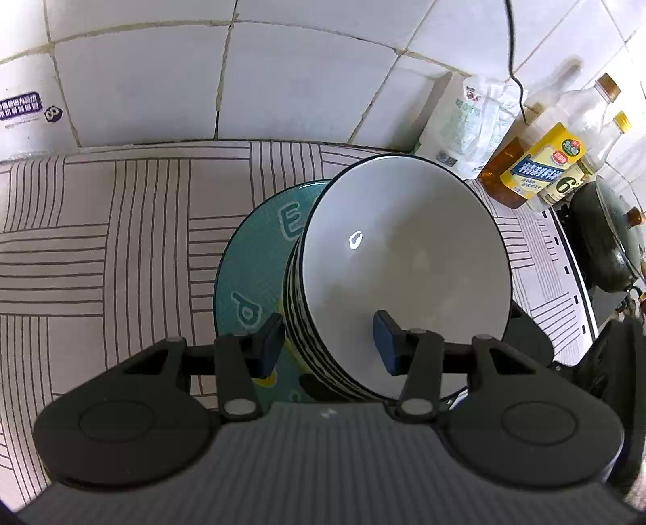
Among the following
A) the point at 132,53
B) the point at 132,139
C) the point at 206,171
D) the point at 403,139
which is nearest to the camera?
the point at 132,53

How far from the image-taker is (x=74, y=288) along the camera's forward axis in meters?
0.174

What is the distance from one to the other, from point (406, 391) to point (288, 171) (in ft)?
0.845

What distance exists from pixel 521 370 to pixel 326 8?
0.231 m

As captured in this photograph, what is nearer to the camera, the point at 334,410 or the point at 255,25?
the point at 334,410

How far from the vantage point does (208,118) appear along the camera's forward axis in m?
0.220

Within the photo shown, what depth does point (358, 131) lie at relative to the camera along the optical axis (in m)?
0.287

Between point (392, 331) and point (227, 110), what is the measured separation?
0.697 feet

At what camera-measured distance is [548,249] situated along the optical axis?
1.284 ft

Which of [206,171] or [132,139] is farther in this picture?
[206,171]

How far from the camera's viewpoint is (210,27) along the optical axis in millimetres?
149

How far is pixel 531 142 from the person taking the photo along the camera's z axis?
31.4 cm

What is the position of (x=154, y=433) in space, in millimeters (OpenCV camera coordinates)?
(-35, 36, 46)

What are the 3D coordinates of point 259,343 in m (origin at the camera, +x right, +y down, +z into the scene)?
(-0.022, 0.029, 0.097)

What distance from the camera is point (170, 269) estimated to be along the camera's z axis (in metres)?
0.209

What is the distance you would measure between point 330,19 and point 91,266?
0.855 feet

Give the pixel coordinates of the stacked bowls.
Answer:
[403, 267]

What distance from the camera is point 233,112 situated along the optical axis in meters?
0.224

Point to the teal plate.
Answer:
[254,259]
